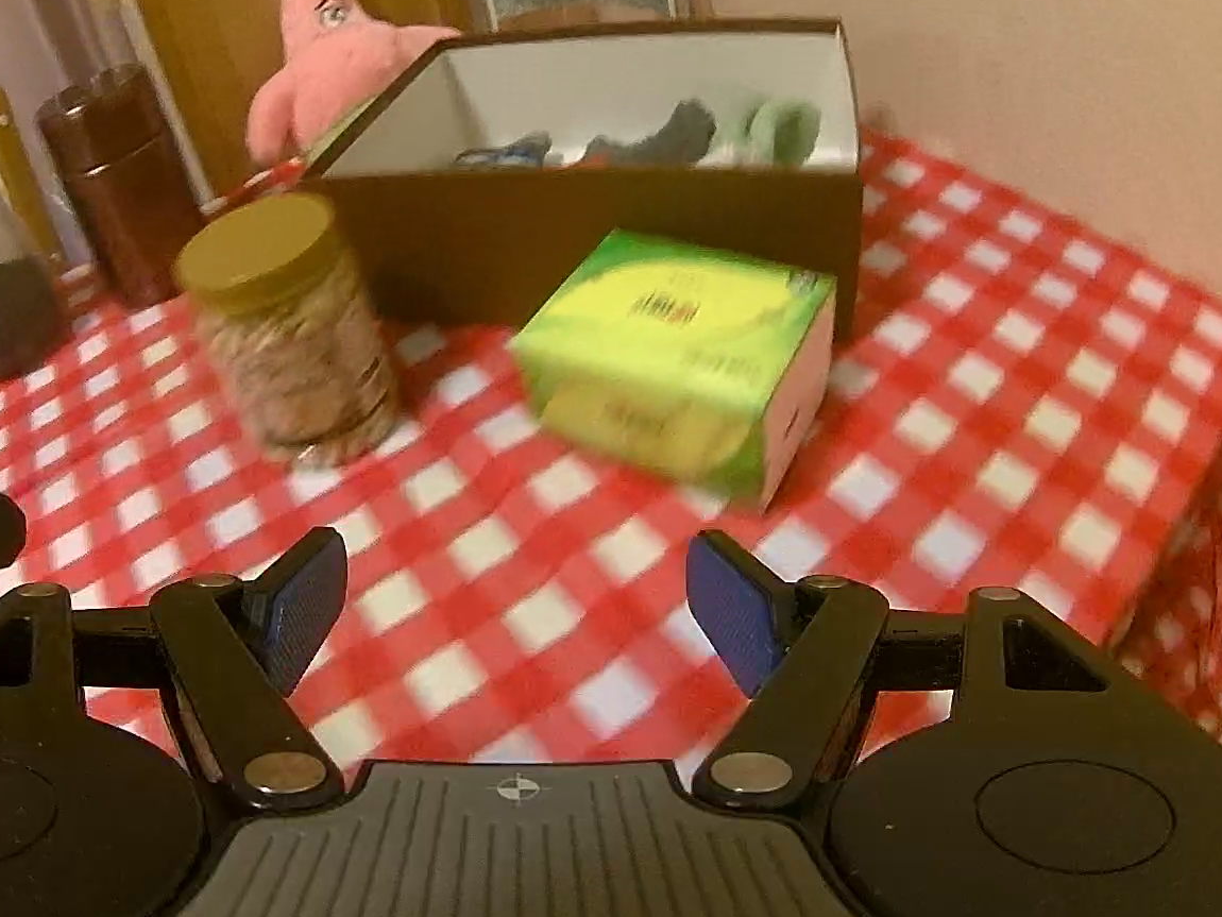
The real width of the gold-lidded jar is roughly 9.9 cm.
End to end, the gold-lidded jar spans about 16.2 cm.
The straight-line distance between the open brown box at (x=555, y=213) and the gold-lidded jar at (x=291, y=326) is 15.9 cm.
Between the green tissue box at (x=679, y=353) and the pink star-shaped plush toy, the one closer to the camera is the green tissue box.
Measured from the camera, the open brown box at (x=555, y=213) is 44.5 cm away.
